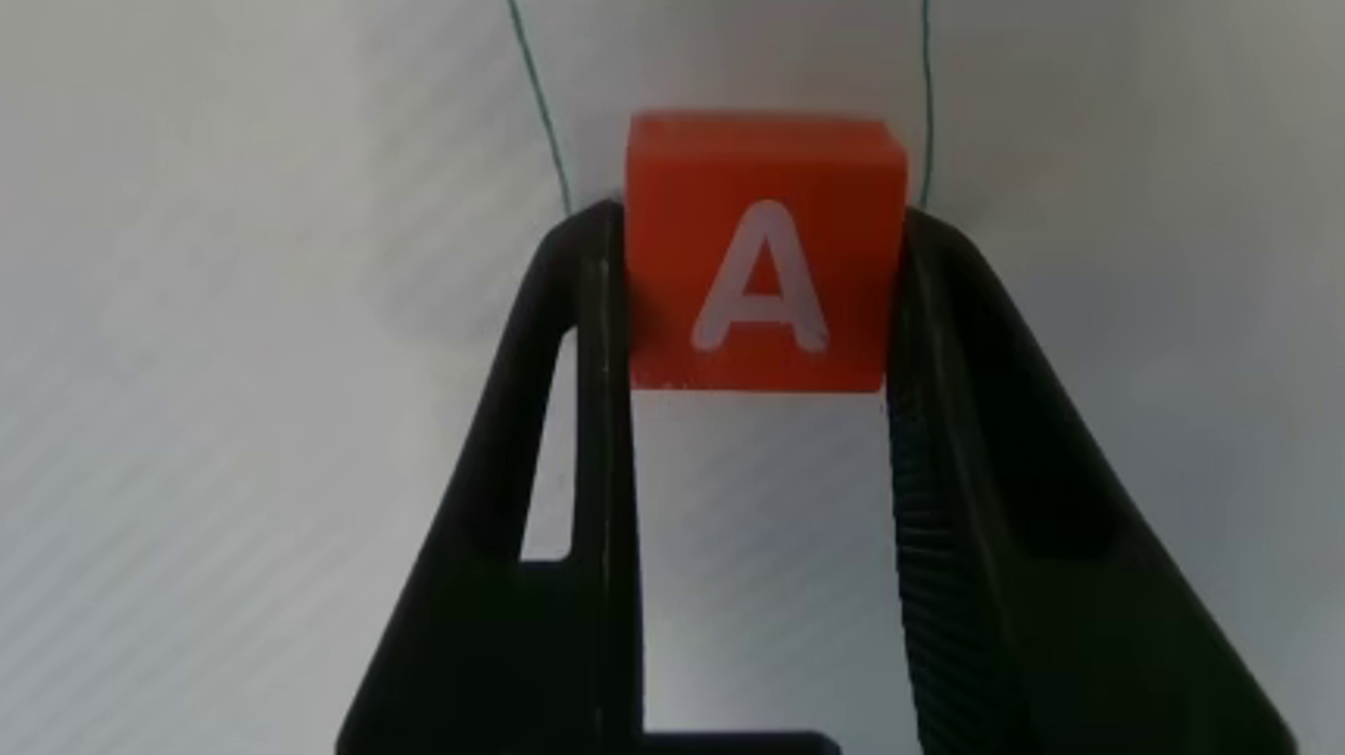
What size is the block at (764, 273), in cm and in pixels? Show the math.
Actual size ~ 3.2 cm
Endpoints: (762, 387), (767, 112)
Size in pixels = sqrt((767 - 762)**2 + (387 - 112)**2) = 275 px
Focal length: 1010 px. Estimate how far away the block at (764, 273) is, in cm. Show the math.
Depth = focal length * actual size / size in pixels = 1010 * 3.2 / 275 = 11.8 cm
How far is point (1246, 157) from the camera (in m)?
0.12
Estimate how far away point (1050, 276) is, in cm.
12.8
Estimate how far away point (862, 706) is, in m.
0.15
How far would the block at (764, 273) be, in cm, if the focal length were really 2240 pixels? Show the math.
Depth = focal length * actual size / size in pixels = 2240 * 3.2 / 275 = 26.1 cm
